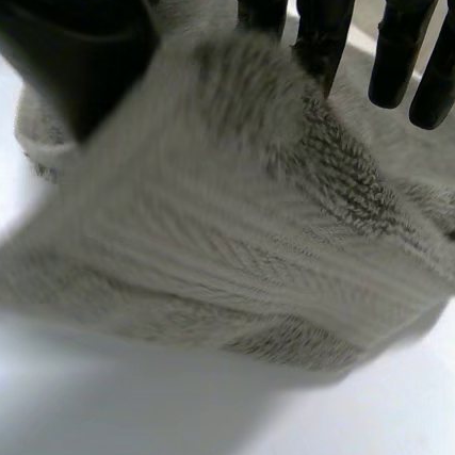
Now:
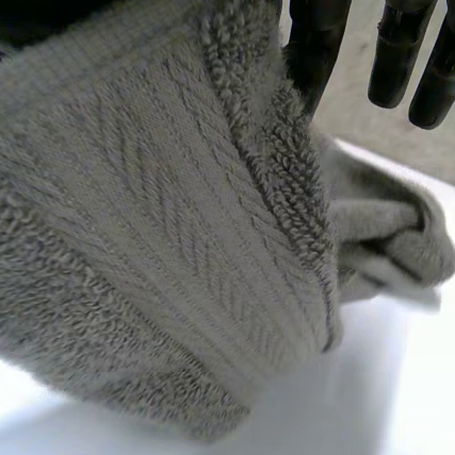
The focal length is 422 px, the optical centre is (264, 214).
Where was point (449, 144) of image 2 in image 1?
out of view
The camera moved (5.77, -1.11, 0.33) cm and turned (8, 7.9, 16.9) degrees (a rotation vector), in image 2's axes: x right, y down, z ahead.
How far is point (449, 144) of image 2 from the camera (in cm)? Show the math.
In image 1: out of view, so can't triangulate
Depth ~ 64.2 cm
